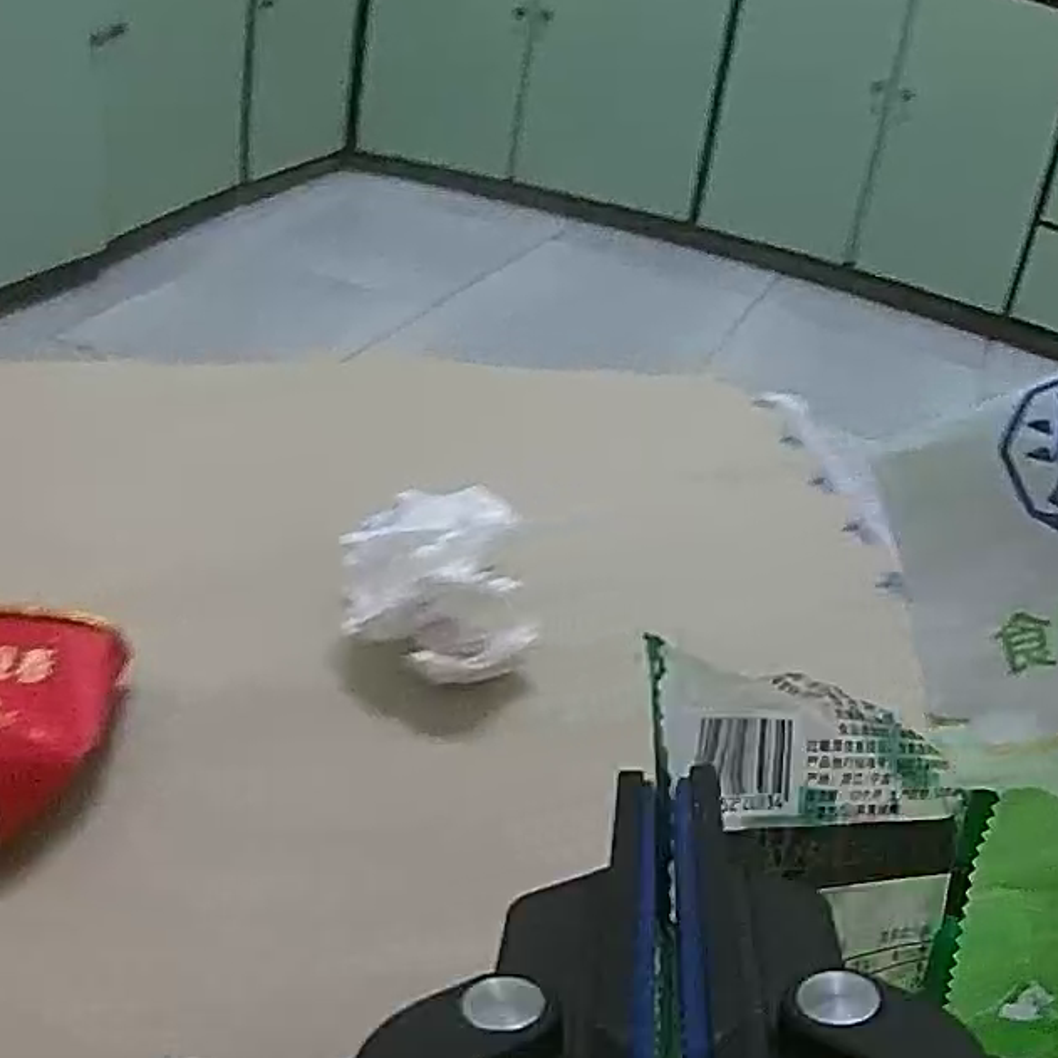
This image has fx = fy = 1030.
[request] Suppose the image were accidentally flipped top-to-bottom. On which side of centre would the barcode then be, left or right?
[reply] Right
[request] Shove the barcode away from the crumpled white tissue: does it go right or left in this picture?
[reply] Right
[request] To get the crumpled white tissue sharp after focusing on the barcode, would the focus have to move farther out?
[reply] Yes
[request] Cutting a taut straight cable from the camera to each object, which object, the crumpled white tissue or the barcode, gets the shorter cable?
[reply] The barcode
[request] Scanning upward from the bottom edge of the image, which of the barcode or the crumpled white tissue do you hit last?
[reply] The crumpled white tissue
